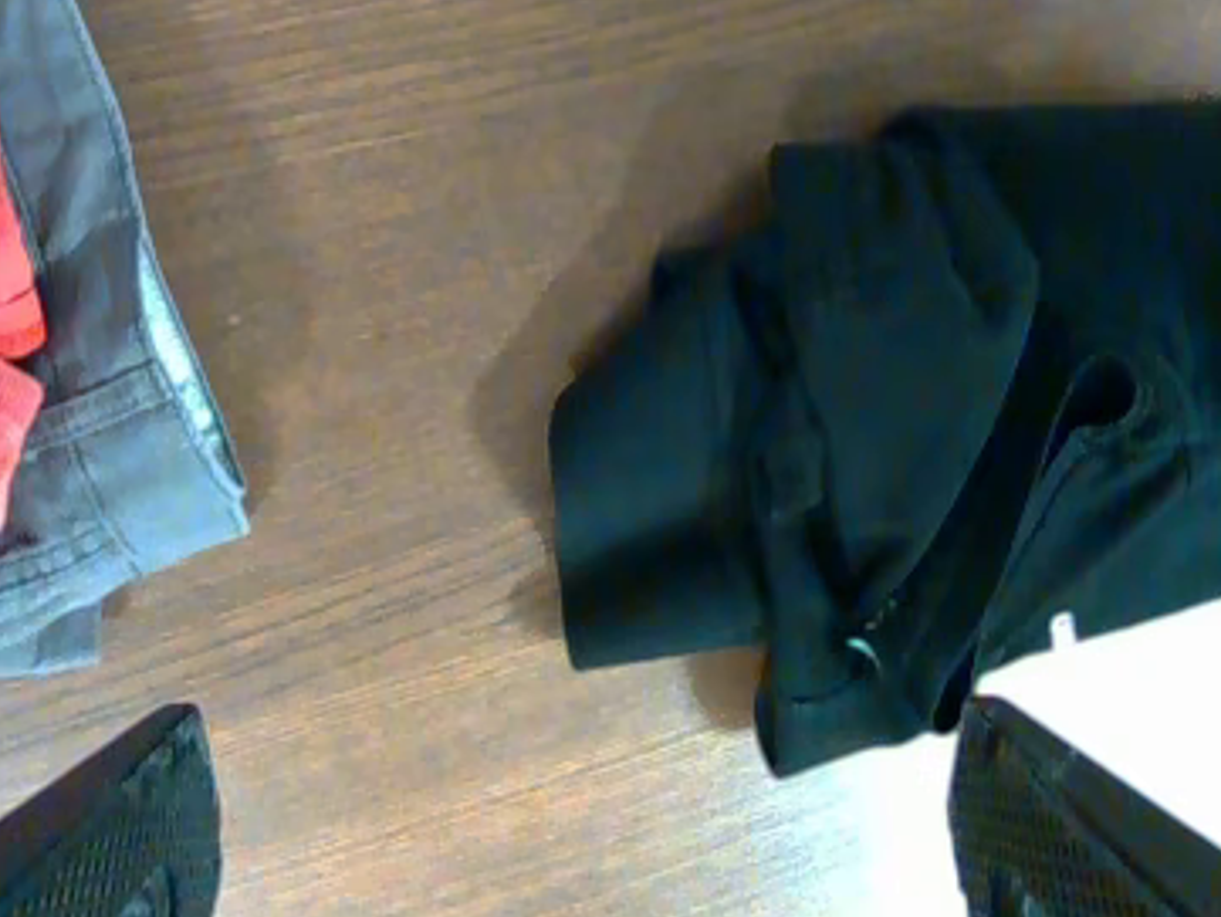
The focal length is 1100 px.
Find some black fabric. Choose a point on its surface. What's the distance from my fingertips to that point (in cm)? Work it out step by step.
Where the fingertips would meet: pixel (582, 760), depth ≈ 9.5 cm
Black fabric: pixel (1117, 356), depth ≈ 38.0 cm
Forward = object depth - fingertip depth = 38.0 - 9.5 = 28.5 cm
Right of the fingertips ≈ 18.3 cm
Down from the fingertips ≈ -3.9 cm
Distance = √(forward² + right² + down²) = √(28.5² + 18.3² + (-3.9)²) = 34.1 cm
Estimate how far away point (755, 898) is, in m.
0.411
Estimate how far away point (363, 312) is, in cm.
36.6
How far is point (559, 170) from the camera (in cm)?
37.6
